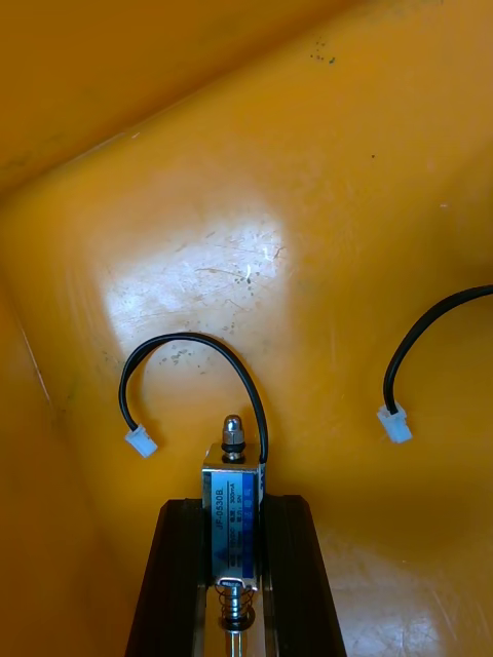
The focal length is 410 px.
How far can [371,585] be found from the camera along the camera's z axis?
10.2cm

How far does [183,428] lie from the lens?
0.11 m

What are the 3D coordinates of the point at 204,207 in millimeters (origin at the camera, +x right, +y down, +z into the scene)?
(-8, -29, 106)

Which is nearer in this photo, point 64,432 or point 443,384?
point 443,384

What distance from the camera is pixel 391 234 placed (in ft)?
0.31

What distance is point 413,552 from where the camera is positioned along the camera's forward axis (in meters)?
0.10

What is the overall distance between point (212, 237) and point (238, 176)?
0.056 ft

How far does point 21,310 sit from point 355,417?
0.10 metres

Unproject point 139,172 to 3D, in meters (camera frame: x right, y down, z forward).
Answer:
(-0.026, -0.039, 0.109)

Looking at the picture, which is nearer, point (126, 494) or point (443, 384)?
point (443, 384)

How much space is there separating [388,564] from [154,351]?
0.08 m

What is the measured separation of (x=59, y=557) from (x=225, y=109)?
0.408 feet

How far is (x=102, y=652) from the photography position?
0.343ft

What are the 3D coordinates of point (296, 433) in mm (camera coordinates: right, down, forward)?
(15, 30, 104)

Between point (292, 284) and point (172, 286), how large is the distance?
3.2cm

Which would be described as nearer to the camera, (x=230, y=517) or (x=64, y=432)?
(x=230, y=517)

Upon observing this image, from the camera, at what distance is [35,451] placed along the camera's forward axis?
0.11 m

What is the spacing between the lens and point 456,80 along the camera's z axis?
0.297 ft

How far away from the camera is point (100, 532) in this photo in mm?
117

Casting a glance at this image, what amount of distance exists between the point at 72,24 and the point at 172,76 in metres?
0.03

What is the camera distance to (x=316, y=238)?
100 millimetres
